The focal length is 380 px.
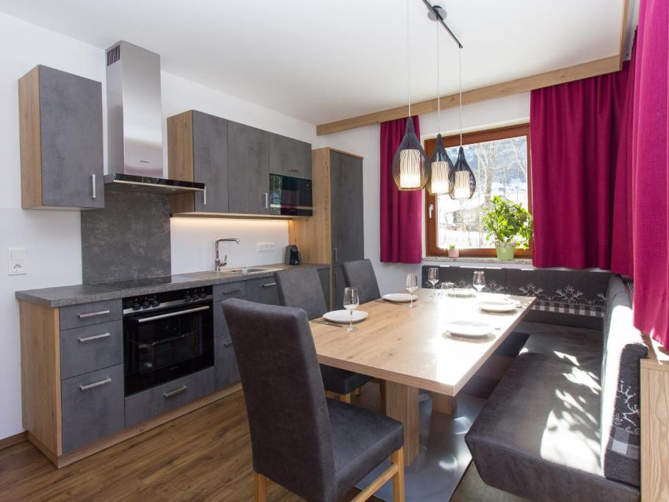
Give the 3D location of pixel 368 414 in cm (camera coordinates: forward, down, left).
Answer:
(156, 67, -14)

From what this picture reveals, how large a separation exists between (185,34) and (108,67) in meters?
0.66

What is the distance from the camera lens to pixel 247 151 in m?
3.45

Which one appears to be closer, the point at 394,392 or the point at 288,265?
the point at 394,392

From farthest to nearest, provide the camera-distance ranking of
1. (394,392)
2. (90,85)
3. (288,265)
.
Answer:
(288,265), (90,85), (394,392)

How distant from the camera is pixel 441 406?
8.25 ft

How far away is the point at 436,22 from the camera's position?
8.16 ft

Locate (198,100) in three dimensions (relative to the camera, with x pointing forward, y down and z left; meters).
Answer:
(3.43, -1.35, 1.22)

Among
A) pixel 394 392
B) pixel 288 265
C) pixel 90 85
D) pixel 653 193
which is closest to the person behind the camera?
pixel 653 193

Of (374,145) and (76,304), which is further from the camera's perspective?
(374,145)

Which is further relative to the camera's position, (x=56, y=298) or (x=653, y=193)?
(x=56, y=298)

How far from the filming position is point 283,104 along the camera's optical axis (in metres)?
4.00

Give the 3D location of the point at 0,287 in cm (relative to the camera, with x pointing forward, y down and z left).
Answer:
(231, 22, 200)

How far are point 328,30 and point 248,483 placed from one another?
276 centimetres

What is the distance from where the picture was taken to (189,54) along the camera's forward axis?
2.87m

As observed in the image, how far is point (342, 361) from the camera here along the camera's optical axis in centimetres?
144

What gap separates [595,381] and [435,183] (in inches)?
53.7

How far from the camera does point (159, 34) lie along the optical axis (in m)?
2.59

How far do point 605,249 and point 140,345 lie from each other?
11.6 feet

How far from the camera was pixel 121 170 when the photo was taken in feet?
8.79

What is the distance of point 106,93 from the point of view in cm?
281

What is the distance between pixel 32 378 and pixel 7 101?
168cm

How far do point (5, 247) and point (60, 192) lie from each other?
1.65ft
